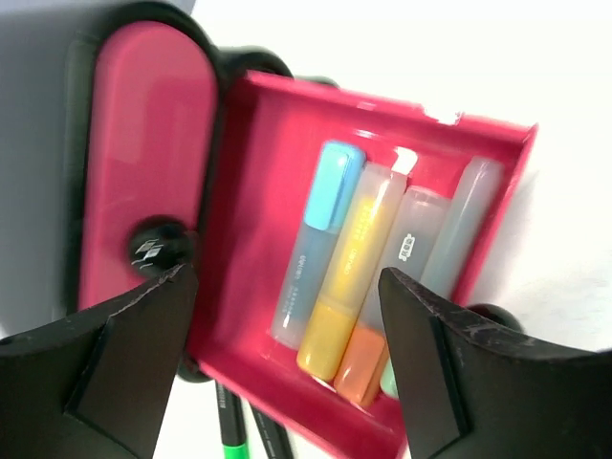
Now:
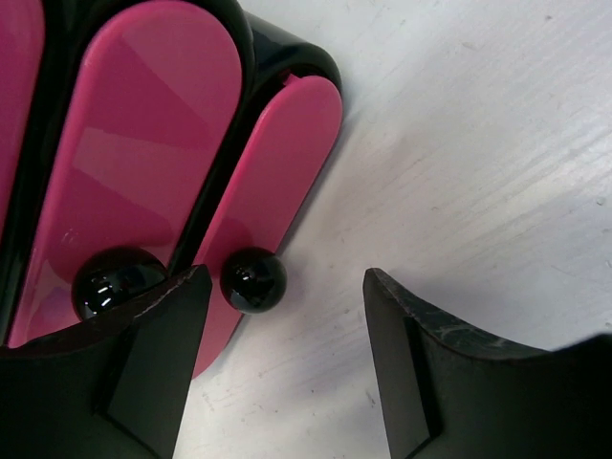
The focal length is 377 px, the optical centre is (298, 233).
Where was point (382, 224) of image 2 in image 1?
hidden
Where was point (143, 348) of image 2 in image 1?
on the gripper
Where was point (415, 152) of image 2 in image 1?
hidden
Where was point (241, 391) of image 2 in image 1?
hidden
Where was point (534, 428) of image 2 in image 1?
on the gripper
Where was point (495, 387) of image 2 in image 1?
on the gripper
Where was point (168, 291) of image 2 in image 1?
on the gripper
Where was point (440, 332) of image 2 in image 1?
on the gripper
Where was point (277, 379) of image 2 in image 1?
hidden
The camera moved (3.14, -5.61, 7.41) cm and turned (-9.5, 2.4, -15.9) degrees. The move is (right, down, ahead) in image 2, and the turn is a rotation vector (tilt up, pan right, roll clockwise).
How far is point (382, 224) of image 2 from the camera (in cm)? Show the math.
Match in image 1: hidden, so can't triangulate
Estimated depth ≈ 17.0 cm
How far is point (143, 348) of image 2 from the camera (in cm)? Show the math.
Match in image 1: it moves with the camera, so can't triangulate
Estimated depth ≈ 8.9 cm
